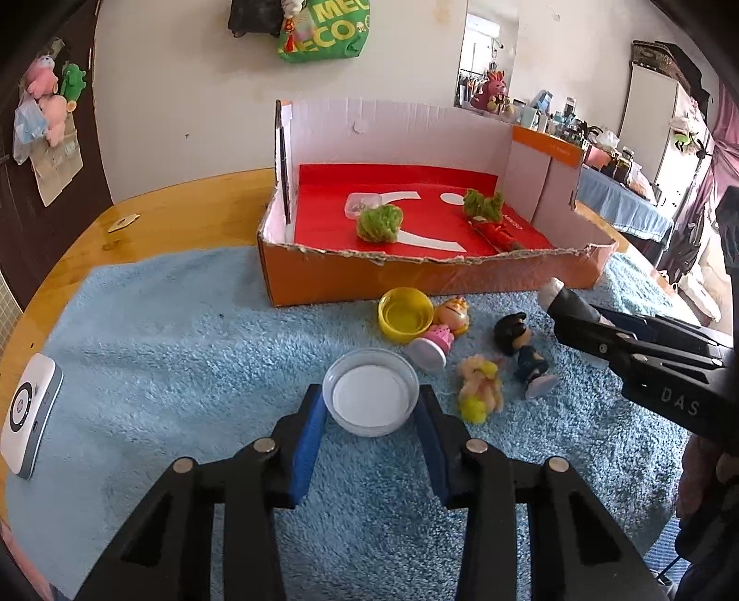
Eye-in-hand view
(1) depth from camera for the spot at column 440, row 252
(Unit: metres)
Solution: 0.211 m
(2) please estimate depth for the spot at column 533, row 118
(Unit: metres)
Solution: 0.829 m
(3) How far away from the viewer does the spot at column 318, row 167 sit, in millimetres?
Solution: 284 mm
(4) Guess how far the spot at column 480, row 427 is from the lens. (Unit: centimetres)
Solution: 12.1 cm
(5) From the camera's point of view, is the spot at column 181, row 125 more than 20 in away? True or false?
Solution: True
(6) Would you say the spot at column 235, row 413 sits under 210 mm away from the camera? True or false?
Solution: True
